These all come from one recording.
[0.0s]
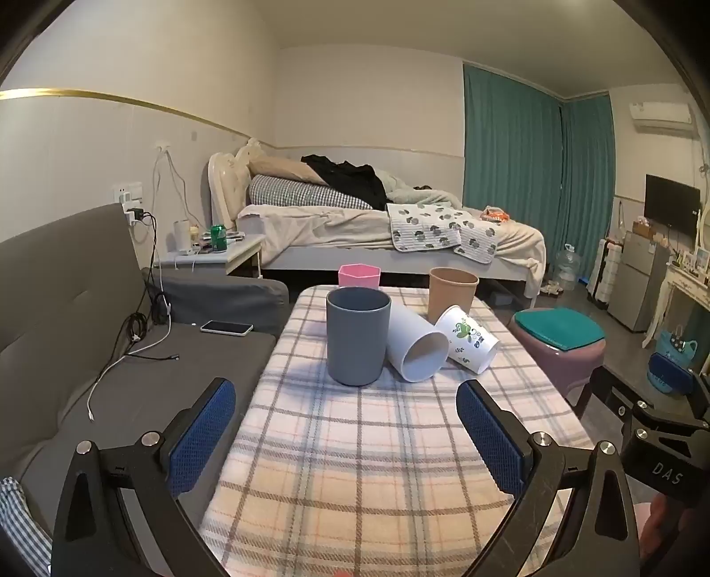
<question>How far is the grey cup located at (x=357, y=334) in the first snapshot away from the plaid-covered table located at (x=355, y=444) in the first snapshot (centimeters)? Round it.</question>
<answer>Around 11 cm.</answer>
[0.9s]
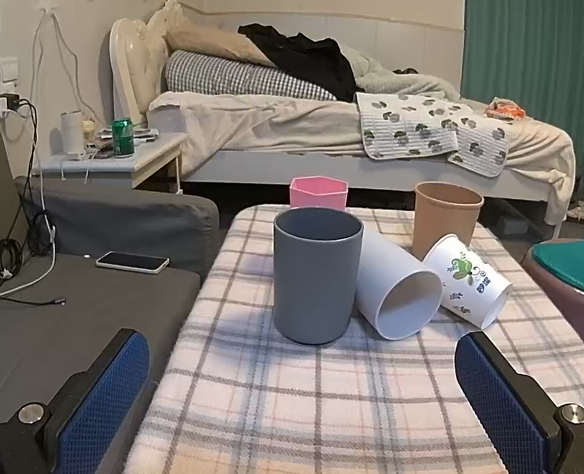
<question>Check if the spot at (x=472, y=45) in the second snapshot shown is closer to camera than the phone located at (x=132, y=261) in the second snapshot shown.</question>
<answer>No</answer>
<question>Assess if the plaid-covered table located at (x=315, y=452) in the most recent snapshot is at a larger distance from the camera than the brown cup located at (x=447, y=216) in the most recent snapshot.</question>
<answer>No</answer>
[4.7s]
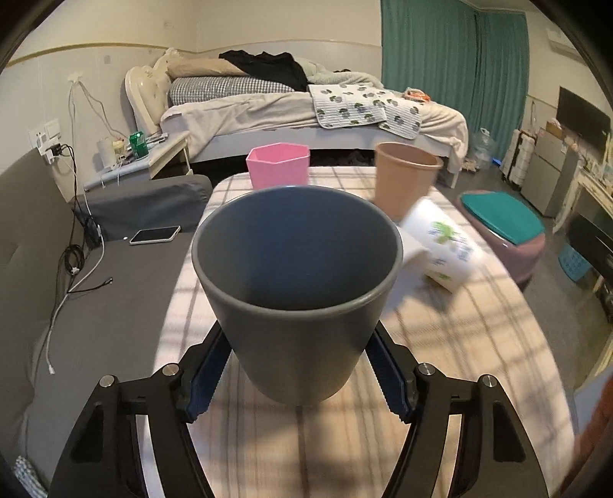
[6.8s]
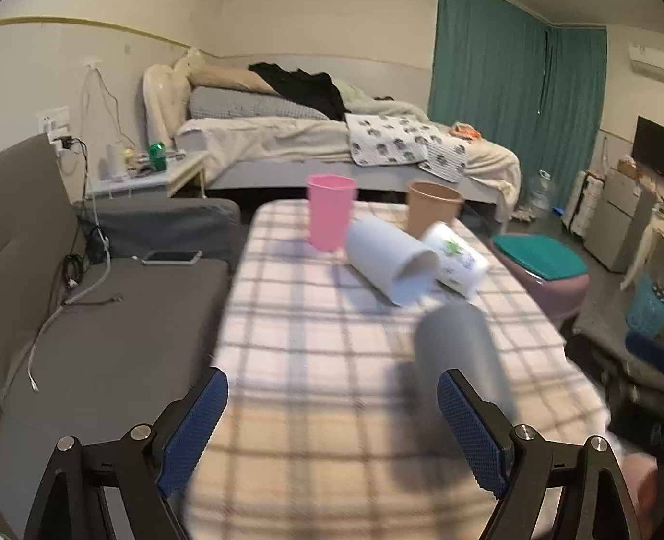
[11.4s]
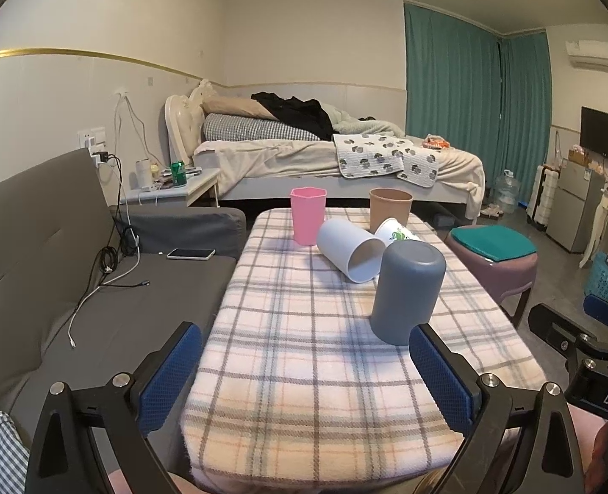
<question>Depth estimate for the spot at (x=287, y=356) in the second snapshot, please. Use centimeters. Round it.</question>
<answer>The depth is 30 cm.</answer>
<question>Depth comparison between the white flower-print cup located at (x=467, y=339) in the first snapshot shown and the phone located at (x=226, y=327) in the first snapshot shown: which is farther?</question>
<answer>The phone, by depth.</answer>
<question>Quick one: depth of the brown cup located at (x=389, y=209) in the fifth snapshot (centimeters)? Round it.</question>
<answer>The brown cup located at (x=389, y=209) in the fifth snapshot sits about 45 cm away.</answer>
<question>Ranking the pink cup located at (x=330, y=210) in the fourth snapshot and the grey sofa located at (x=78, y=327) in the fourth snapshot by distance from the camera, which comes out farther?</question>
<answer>The grey sofa is further.</answer>
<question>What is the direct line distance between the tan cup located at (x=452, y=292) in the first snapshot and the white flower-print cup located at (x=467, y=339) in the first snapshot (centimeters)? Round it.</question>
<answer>Roughly 11 cm in a straight line.</answer>
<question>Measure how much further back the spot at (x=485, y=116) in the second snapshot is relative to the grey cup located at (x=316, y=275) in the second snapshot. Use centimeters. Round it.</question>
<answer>It's 129 cm deeper.</answer>
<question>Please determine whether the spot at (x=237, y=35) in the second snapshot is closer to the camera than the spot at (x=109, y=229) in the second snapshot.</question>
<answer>No</answer>
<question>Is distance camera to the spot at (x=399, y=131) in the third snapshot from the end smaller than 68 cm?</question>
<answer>No</answer>
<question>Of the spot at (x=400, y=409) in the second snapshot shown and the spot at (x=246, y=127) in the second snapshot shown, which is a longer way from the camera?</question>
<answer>The spot at (x=246, y=127) in the second snapshot shown, by depth.</answer>
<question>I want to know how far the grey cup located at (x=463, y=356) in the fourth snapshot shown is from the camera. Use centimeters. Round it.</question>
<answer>17 cm or so.</answer>
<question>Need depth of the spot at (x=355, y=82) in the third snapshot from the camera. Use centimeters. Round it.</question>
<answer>Estimated at 123 cm.</answer>
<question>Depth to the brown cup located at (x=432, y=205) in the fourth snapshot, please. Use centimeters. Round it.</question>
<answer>40 cm or so.</answer>
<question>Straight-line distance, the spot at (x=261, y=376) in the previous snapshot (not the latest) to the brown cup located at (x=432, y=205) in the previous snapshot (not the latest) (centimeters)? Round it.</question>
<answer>That's roughly 32 cm.</answer>
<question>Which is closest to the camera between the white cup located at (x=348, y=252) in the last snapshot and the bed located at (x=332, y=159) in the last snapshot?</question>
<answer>I'd say the white cup.</answer>
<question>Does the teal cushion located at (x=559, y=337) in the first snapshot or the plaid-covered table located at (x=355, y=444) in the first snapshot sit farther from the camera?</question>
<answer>The teal cushion.</answer>
